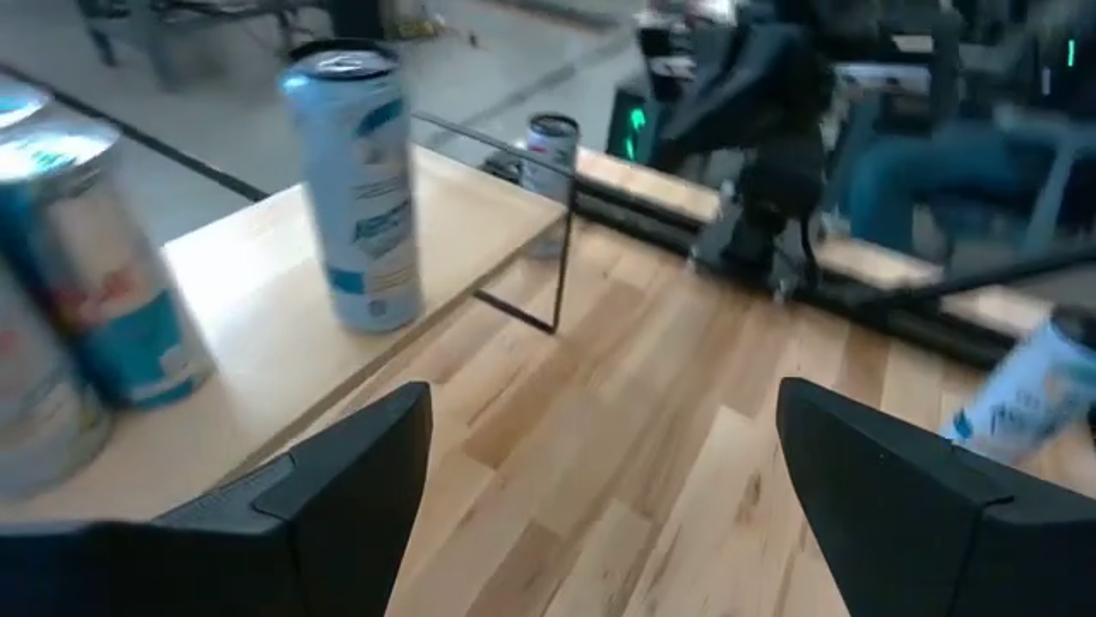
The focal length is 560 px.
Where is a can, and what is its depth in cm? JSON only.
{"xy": [339, 83], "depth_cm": 25.0}
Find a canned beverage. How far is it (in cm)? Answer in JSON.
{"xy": [89, 266], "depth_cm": 22.7}
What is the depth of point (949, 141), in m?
1.639
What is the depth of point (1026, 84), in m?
1.474
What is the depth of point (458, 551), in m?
0.397
